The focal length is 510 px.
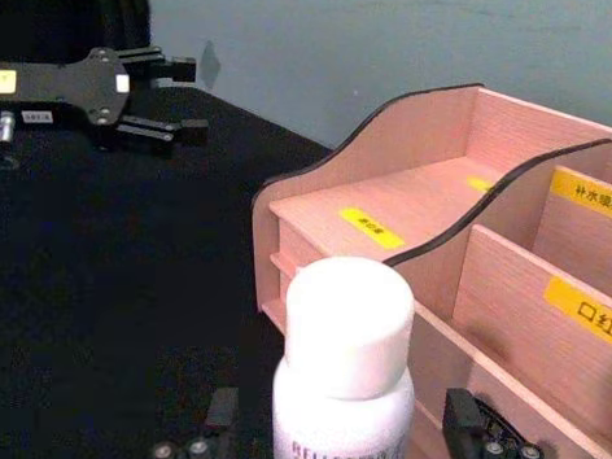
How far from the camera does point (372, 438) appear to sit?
0.140 metres

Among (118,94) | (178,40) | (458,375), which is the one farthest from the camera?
(178,40)

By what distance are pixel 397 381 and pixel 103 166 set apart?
0.517 metres

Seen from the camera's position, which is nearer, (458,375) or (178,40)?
(458,375)

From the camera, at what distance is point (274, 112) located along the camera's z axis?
729 mm

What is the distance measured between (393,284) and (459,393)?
44mm

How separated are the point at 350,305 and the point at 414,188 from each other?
8.84 inches

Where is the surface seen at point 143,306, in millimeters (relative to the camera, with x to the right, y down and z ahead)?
(-115, 55, 364)

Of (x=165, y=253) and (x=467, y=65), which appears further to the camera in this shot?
(x=467, y=65)

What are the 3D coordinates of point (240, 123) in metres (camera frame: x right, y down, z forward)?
(-0.092, -0.148, 0.725)

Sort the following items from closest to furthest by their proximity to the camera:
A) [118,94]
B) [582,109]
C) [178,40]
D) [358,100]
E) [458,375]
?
[458,375] → [118,94] → [582,109] → [358,100] → [178,40]

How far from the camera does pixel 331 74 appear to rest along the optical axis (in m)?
0.609

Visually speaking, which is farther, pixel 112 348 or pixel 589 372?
pixel 112 348

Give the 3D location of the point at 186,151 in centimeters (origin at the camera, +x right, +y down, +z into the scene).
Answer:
(-14.6, -9.6, 63.1)

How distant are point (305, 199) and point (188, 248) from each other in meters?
0.150

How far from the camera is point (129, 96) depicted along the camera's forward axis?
36.2 cm

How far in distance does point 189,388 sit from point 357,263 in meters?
0.190

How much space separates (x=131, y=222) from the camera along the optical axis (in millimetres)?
470

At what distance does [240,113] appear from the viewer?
2.528ft

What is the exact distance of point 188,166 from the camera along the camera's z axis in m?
0.586

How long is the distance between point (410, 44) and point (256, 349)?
0.340m

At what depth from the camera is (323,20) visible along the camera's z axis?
59.1 centimetres

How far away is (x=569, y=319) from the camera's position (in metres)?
0.217
